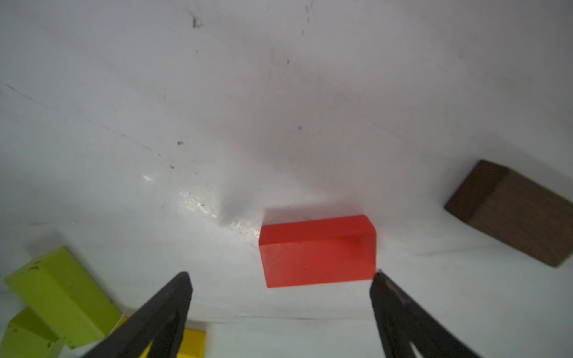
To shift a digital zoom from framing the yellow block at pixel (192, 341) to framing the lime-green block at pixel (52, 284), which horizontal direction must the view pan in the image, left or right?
left

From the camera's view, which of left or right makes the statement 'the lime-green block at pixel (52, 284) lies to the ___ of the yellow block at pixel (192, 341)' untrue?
right

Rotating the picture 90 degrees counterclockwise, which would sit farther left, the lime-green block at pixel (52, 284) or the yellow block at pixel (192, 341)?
the lime-green block

